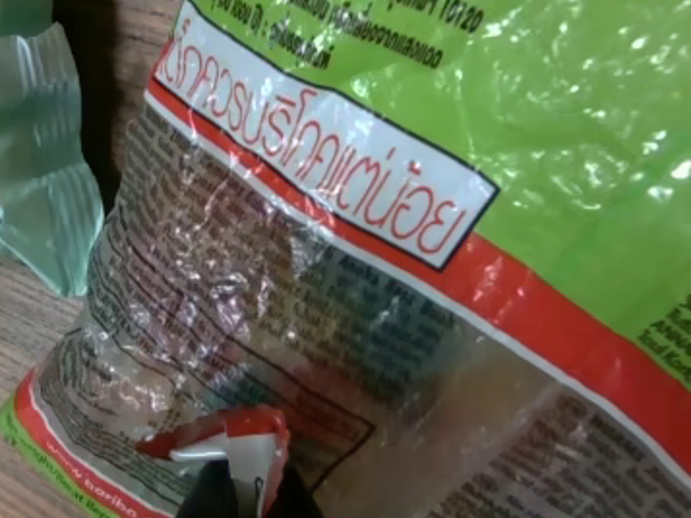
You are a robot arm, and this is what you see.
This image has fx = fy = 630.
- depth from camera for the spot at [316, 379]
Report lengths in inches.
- Close to 3.4 in.
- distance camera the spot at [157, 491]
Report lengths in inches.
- Looks like 4.1 in.
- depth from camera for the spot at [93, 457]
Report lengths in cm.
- About 10.5 cm.
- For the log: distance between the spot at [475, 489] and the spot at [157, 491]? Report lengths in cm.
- It's about 5.3 cm.
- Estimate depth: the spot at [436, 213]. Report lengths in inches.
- Roughly 2.8 in from the viewpoint.
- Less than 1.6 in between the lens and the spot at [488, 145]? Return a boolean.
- False
